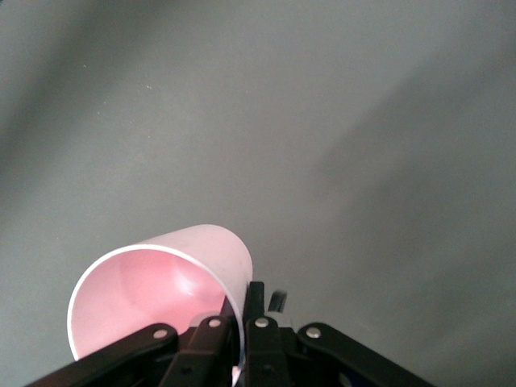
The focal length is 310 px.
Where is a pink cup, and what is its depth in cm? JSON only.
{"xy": [174, 277], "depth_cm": 18.1}
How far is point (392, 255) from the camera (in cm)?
56.9
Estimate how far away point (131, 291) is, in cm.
14.9
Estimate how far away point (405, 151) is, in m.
0.505
